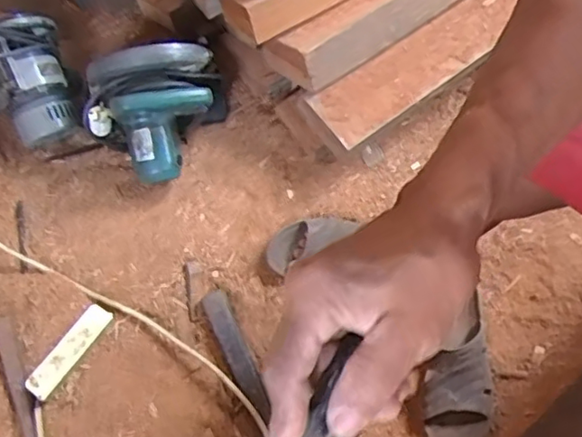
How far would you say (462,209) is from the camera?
0.31 m

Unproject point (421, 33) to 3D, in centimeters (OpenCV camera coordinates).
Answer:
(23.2, -32.6, 109.5)

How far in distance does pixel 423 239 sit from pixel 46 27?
90.6 centimetres

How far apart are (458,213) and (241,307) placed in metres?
0.77

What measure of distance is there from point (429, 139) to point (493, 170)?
2.953ft

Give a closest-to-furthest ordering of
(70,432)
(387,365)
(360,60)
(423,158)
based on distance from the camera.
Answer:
1. (387,365)
2. (70,432)
3. (360,60)
4. (423,158)

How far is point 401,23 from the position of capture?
3.503ft

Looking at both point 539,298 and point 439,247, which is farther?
point 539,298

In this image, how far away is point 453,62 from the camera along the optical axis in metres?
1.10

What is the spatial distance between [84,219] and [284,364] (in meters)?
0.84

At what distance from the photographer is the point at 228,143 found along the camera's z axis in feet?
3.64

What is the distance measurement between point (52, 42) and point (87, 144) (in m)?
0.18

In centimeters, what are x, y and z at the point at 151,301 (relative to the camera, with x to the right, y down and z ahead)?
(-23.0, 13.6, 101.2)

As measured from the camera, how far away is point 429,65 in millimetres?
1087

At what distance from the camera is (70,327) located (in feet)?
3.13

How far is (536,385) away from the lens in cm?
100.2

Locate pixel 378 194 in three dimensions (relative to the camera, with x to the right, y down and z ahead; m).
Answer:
(0.157, -0.043, 1.103)

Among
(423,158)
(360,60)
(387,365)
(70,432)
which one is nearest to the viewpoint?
(387,365)

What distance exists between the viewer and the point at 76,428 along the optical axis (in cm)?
95.7

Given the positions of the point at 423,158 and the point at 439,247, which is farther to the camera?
the point at 423,158

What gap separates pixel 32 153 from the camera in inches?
41.63

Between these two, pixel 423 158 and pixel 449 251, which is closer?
pixel 449 251

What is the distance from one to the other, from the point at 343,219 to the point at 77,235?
451 millimetres
